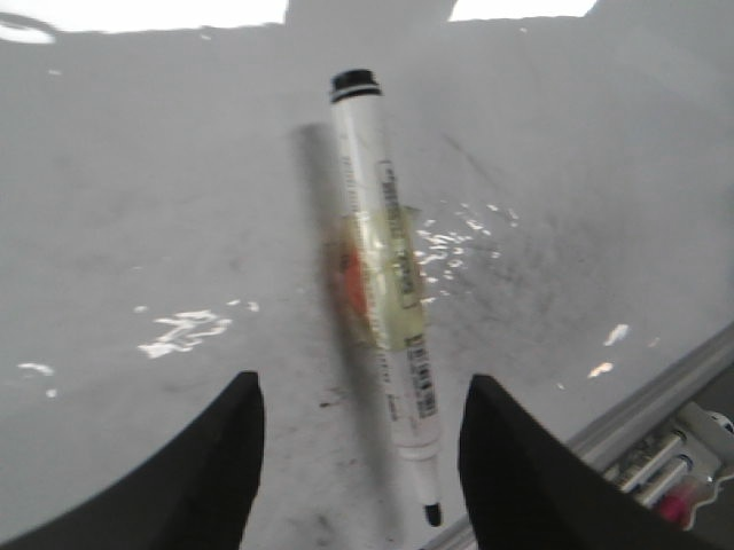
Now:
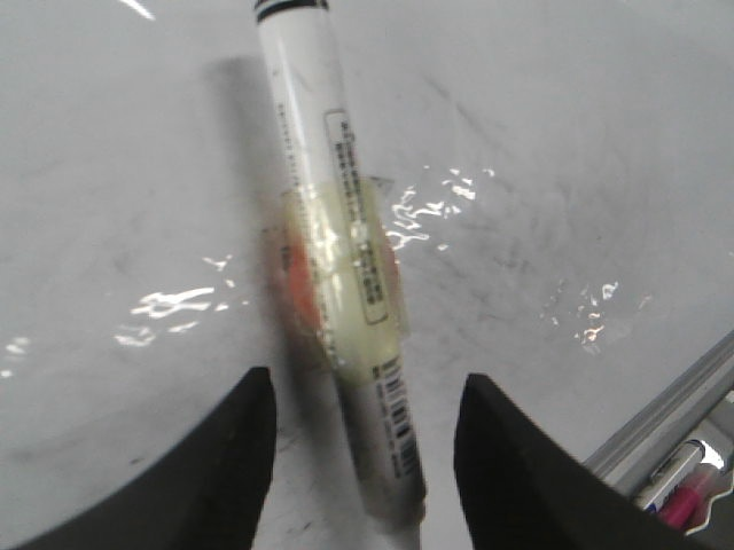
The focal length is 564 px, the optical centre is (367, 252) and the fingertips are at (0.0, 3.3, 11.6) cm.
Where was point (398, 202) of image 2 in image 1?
[422, 228]
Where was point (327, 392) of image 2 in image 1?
[370, 361]
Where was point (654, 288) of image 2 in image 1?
[629, 302]
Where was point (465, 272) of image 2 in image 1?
[472, 282]
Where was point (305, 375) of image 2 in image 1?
[354, 349]
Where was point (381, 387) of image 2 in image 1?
[411, 353]
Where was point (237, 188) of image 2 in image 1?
[309, 214]
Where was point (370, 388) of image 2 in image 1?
[403, 353]
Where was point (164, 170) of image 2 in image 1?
[260, 201]
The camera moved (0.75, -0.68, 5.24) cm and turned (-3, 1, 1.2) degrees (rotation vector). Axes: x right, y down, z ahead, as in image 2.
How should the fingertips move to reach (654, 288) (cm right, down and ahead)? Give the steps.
Match in image 1: (629, 302)
Lens distortion: small
Corrected for the turn = (629, 302) rotated by (3, -1, -1.2) degrees = (617, 267)
Disparity in x = 617 − 654 = -37 px
Pixels from centre = 617 − 367 = 250 px
Depth = (focal length × move right − pixels from centre × move ahead) / disparity = (564 × 0.75 − 250 × 5.24) / (-37) = (423 − 1310) / (-37) = -887 / (-37) = 24.0 cm
Right of the camera = (x − centre x) × depth / focal length = (654 − 367) × 24.0 / 564 = 12.2 cm
Down from the camera = (y − centre y) × depth / focal length = (288 − 252) × 24.0 / 564 = 1.5 cm
Offset = (right, down, depth) − fingertips = (12.2, 1.5, 24.0) − (0.0, 3.3, 11.6) = (12.2, -1.8, 12.4) cm
Is that point where the fingertips would close? no
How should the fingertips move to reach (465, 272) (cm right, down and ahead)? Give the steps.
Match in image 1: (472, 282)
Lens distortion: small
Corrected for the turn = (472, 282) rotated by (3, -1, -1.2) degrees = (462, 250)
Disparity in y = 250 − 272 = -22 px
Pixels from centre = 250 − 252 = -2 px
Depth = (focal length × move down − pixels from centre × move ahead) / disparity = (564 × (-0.68) − (-2) × 5.24) / (-22) = (-383.52 − (-10.48)) / (-22) = -373.04 / (-22) = 17.0 cm
Right of the camera = (x − centre x) × depth / focal length = (465 − 367) × 17.0 / 564 = 3.0 cm
Down from the camera = (y − centre y) × depth / focal length = (272 − 252) × 17.0 / 564 = 0.6 cm
Offset = (right, down, depth) − fingertips = (3.0, 0.6, 17.0) − (0.0, 3.3, 11.6) = (3.0, -2.7, 5.4) cm
Is that point where the fingertips would close? no
